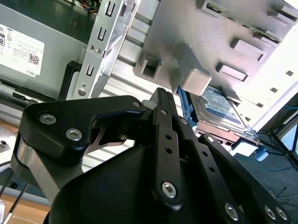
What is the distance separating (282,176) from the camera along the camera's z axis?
170.2cm

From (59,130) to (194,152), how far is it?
6.5cm

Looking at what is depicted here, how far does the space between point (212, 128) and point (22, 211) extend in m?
0.97

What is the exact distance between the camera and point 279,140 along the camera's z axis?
1199 mm

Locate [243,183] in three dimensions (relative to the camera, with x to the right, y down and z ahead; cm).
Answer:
(4.8, 3.7, 9.2)

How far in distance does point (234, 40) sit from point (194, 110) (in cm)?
16.3

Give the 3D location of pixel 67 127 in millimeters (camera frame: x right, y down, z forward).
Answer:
(-33, 7, 75)

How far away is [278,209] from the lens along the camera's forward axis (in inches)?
3.24

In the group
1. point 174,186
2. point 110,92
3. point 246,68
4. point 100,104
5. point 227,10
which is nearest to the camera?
point 174,186

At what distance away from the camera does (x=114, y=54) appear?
0.33m

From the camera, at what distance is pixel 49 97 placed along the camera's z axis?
214 mm

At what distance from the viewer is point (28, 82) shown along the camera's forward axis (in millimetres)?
206

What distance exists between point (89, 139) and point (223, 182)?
60mm

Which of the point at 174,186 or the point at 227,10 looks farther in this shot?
the point at 227,10

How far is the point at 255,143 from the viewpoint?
0.797ft

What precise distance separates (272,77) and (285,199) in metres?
2.15

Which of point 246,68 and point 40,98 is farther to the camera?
point 246,68

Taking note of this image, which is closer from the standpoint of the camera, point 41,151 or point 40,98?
point 41,151

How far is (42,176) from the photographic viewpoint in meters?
0.07

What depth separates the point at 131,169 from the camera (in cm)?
7.4

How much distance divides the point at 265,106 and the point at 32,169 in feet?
1.43

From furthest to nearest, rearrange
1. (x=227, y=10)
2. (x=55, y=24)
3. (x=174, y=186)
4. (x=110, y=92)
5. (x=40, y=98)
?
(x=110, y=92)
(x=227, y=10)
(x=40, y=98)
(x=55, y=24)
(x=174, y=186)

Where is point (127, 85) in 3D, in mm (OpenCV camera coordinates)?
(-43, -52, 378)
